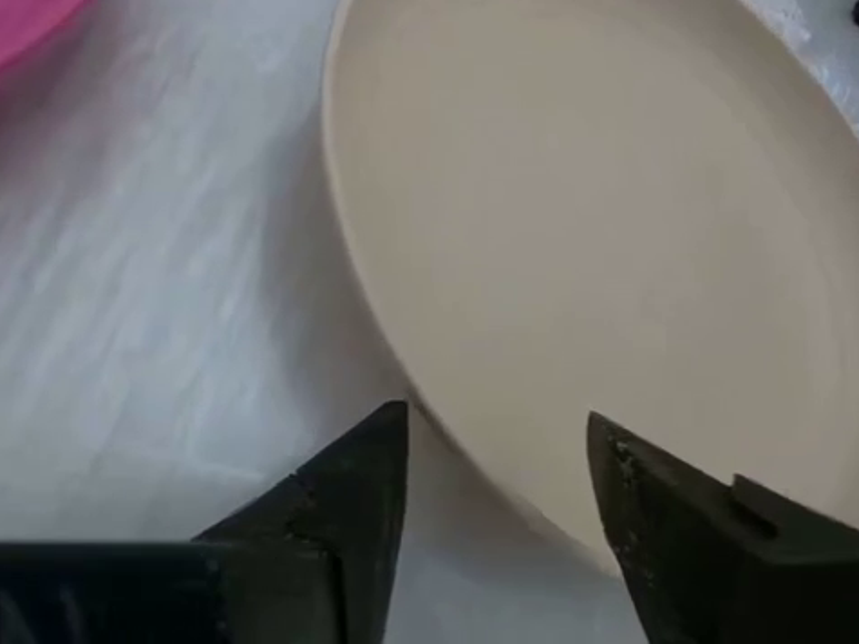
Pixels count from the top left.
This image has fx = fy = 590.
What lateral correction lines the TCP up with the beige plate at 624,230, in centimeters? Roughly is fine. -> right by 5
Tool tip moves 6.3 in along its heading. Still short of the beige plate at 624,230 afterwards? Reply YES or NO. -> NO
